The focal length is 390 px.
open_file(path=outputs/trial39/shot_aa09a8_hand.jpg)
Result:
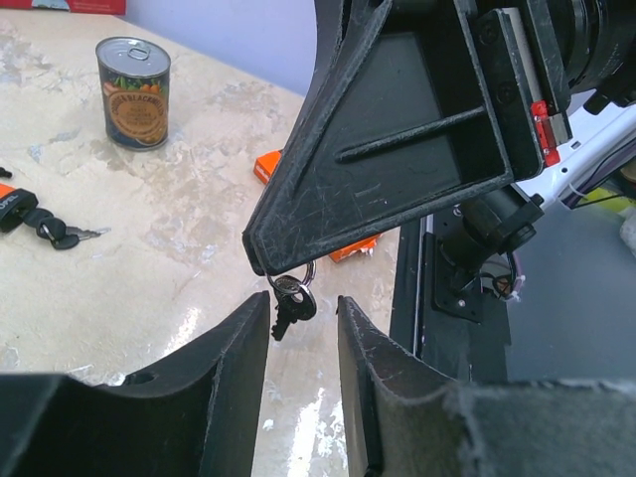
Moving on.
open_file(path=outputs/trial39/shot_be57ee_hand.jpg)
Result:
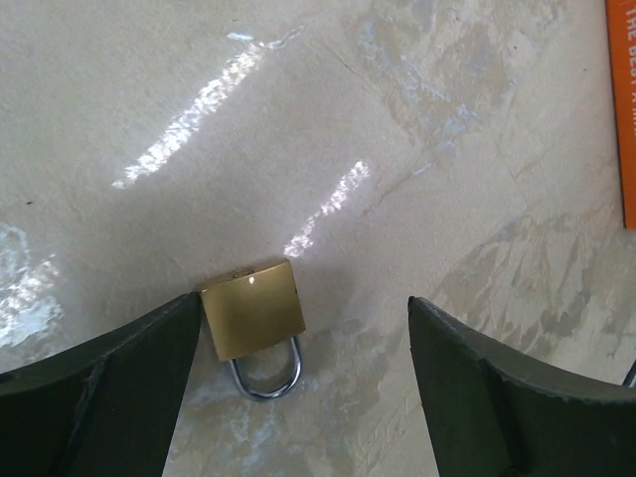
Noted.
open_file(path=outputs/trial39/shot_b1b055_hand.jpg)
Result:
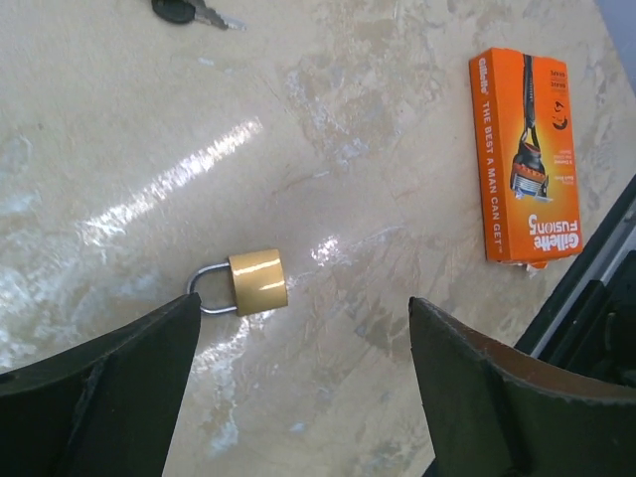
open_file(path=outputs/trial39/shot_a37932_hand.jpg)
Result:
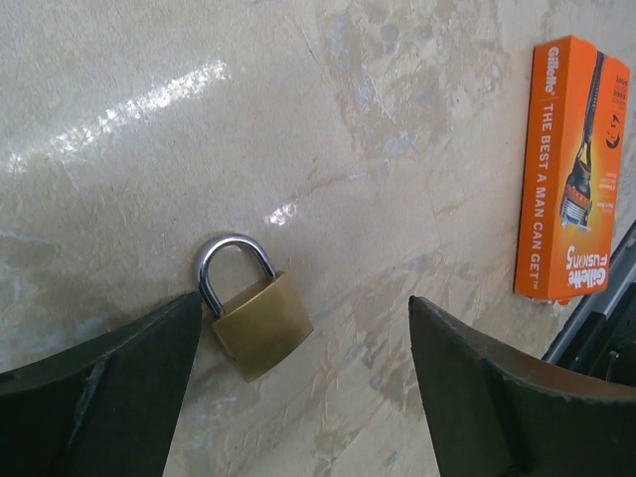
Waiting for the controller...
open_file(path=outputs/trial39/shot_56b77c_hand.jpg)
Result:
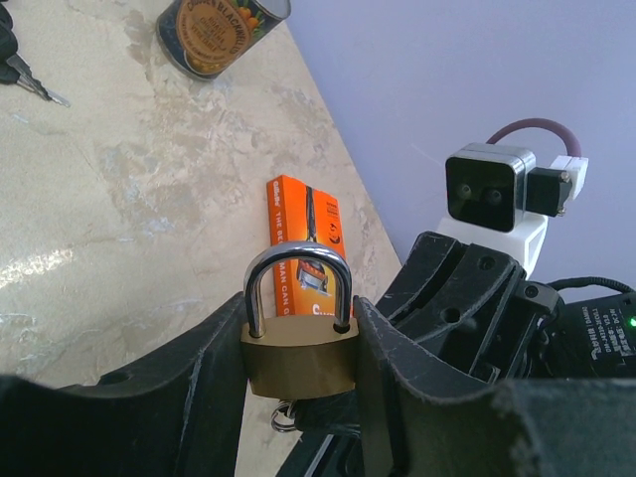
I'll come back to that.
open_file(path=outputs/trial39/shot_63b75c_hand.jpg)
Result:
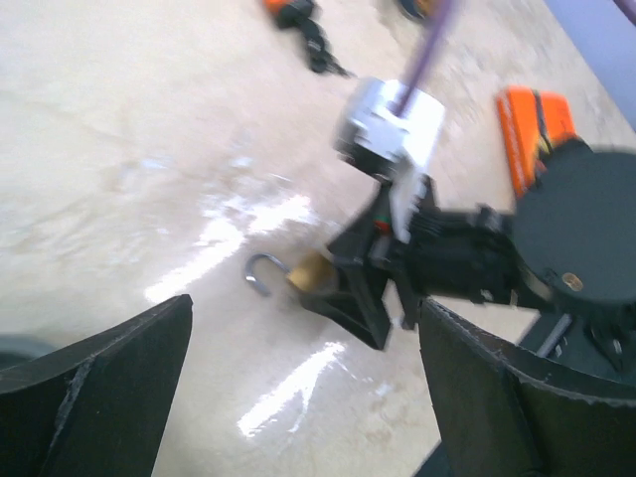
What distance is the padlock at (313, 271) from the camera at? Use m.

Close to 0.341 m.

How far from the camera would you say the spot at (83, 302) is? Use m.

Approximately 0.275 m.

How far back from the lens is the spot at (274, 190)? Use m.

Somewhere near 0.348 m.

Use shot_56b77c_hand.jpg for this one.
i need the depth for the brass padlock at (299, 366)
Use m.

Estimated at 0.115 m.

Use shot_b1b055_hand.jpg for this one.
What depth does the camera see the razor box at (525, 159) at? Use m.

I'd say 0.325 m.

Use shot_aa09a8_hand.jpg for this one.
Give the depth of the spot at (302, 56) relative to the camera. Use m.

0.668 m or so.

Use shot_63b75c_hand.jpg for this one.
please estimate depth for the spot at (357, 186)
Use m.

I'd say 0.382 m.

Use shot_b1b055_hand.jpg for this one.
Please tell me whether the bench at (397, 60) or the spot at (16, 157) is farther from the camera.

The more distant is the bench at (397, 60).

